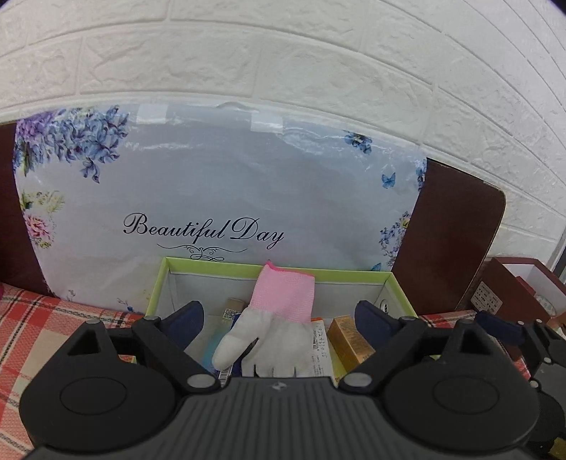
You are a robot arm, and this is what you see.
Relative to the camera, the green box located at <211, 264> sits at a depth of 0.284 meters.
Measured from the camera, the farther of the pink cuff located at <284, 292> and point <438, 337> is the pink cuff located at <284, 292>.
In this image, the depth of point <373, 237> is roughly 0.302 meters.
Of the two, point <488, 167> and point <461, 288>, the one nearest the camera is point <488, 167>.
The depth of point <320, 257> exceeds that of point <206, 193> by 0.057 meters.
